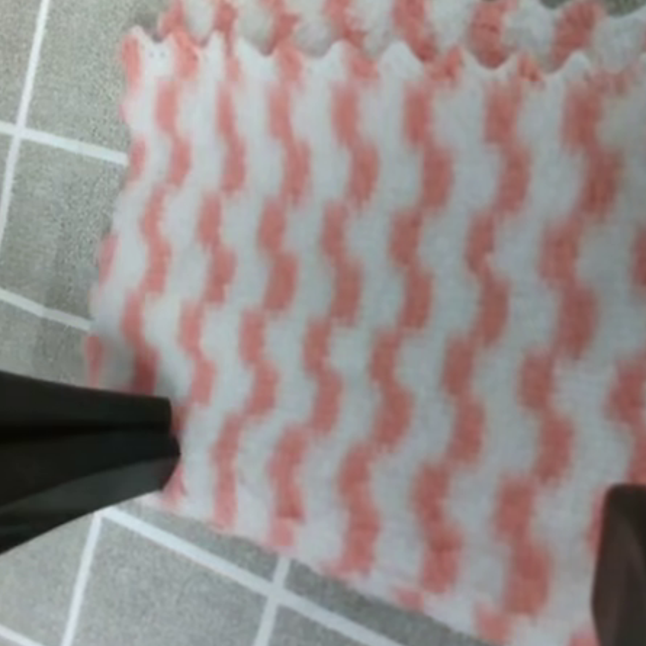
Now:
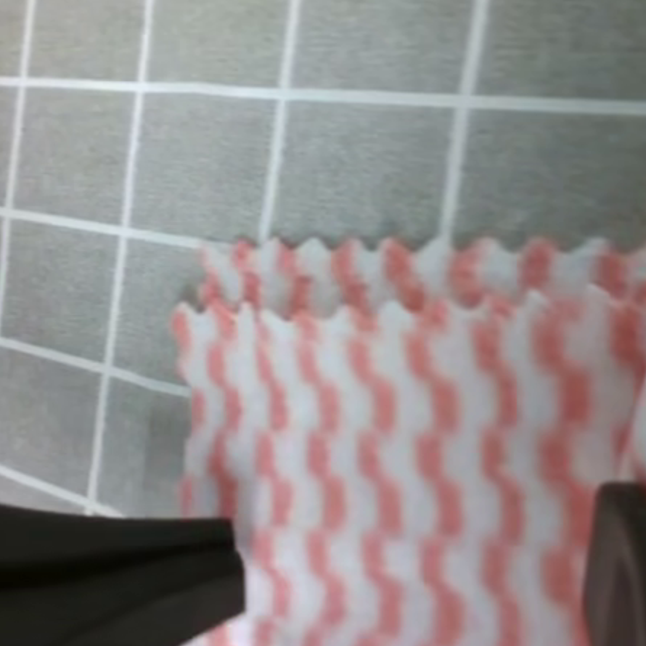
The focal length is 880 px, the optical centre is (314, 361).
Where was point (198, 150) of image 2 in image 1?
out of view
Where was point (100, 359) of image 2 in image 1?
[12, 118]
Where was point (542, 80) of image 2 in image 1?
out of view
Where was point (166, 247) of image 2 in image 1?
out of view
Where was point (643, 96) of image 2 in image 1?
out of view
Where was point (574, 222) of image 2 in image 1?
out of view
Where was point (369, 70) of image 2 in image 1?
out of view
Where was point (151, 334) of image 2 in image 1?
[77, 87]
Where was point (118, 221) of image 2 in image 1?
out of view
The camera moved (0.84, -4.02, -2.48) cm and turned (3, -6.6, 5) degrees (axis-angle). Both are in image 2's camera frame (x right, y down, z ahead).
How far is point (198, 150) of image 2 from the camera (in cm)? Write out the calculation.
In image 1: out of view, so can't triangulate
Depth by eye: about 22.5 cm
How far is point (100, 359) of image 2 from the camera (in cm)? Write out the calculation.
In image 1: (12, 118)
Lens distortion: small
Corrected for the turn = (12, 118) rotated by (-3, 6.6, -5) degrees = (107, 196)
Parallax in y = 196 - 359 = -163 px
Pixels from centre = 196 - 361 = -165 px
Depth = (focal length * move down - pixels from centre * move ahead) / parallax = (880 * (-4.02) - (-165) * (-2.48)) / (-163) = (-3537.6 - 409.2) / (-163) = -3946.8 / (-163) = 24.2 cm
